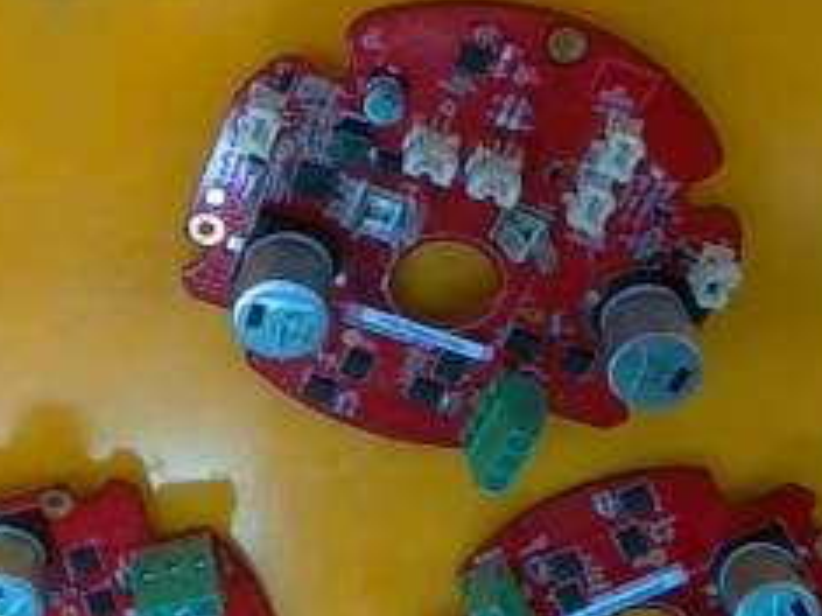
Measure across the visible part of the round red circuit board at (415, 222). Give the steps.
Physical size ~ 9.3 cm
Opposite edges: (190, 222), (736, 222)
Size in pixels = 736 - 190 = 546 px
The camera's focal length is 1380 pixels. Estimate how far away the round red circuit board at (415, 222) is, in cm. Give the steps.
Distance from the camera = focal length * physical size / size in pixels = 1380 * 9.3 / 546 = 23.5 cm
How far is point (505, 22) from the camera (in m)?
0.216
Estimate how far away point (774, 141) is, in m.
0.240
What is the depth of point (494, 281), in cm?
24.4
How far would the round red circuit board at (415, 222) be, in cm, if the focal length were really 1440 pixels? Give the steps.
Distance from the camera = focal length * physical size / size in pixels = 1440 * 9.3 / 546 = 24.5 cm
